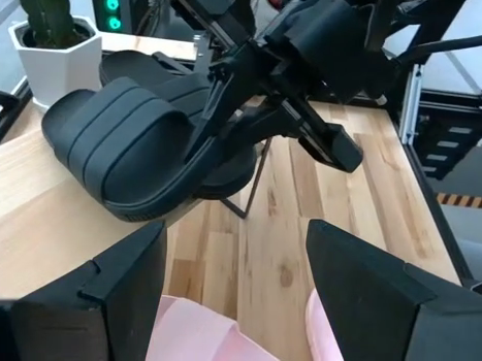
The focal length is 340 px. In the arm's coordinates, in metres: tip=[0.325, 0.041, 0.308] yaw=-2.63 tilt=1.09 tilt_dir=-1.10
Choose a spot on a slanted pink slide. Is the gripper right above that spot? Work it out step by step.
Slanted pink slide: pixel (198, 335)
Spot straight below the gripper: below the image
Error right in the image ≈ -0.005 m
Error up in the image ≈ 0.055 m
Image right, in the arm's axes = (cos(yaw), sin(yaw)) = (cos(-2.63), sin(-2.63)) = (-0.872, -0.490)
Image up, in the arm's axes = (-sin(yaw), cos(yaw)) = (0.490, -0.872)
Move = error right * image right + error up * image up = -0.005 * (-0.872, -0.490) + 0.055 * (0.490, -0.872) = (0.031, -0.046) m
Goal = tip + move = (0.325, 0.041) + (0.031, -0.046) = (0.356, -0.005) m
Distance to move = sqrt(0.031^2 + (-0.046)^2) = 0.055 m
Lined up (within 0.02 m)? 0.055 >= 0.02, so no
